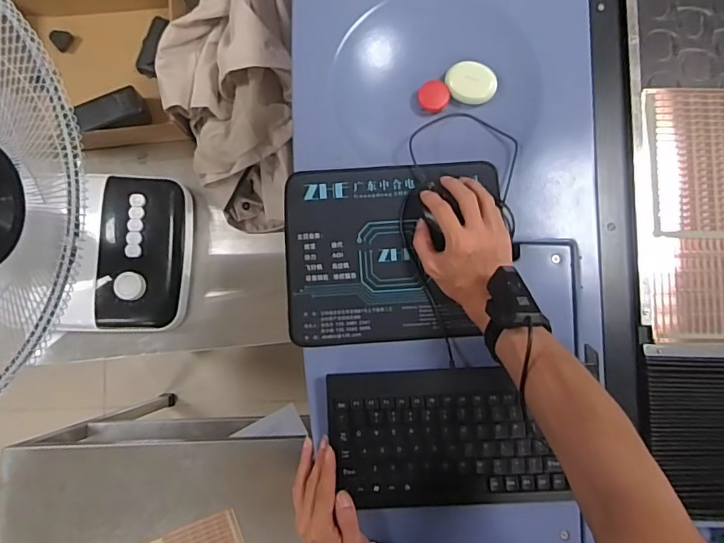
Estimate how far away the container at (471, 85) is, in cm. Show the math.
Endpoints: (444, 81), (497, 81)
Actual span ≈ 6.6 cm
Span in pixels = 497 - 444 = 53 px
Focal length ≈ 490 px
Depth = focal length * actual span / span in pixels = 490 * 6.6 / 53 = 61.0 cm
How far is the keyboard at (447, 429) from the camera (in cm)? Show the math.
Endpoints: (330, 442), (540, 433)
Actual span ≈ 23.0 cm
Span in pixels = sqrt((540 - 330)^2 + (442 - 433)^2) = 210 px
Depth = focal length * actual span / span in pixels = 490 * 23.0 / 210 = 53.7 cm
